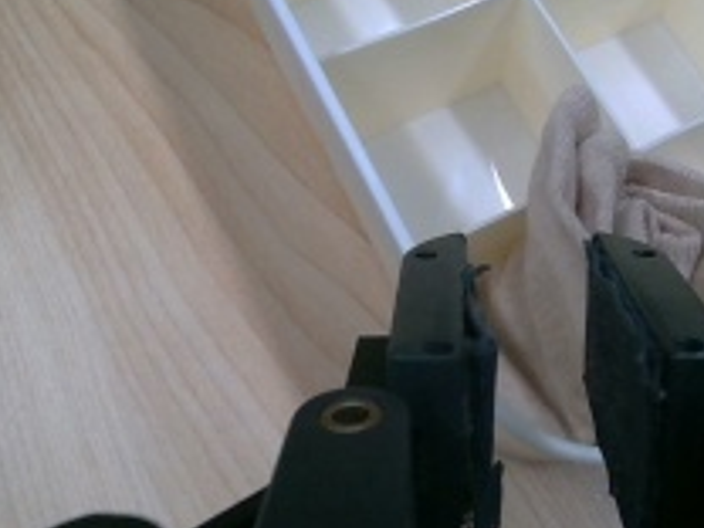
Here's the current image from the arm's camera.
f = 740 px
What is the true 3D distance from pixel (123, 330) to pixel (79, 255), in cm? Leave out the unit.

2.7

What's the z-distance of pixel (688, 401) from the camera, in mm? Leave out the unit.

68

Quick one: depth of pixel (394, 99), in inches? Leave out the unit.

8.5

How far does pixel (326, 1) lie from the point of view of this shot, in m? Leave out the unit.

0.248

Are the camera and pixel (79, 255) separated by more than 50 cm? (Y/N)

N

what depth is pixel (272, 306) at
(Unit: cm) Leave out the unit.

21.7

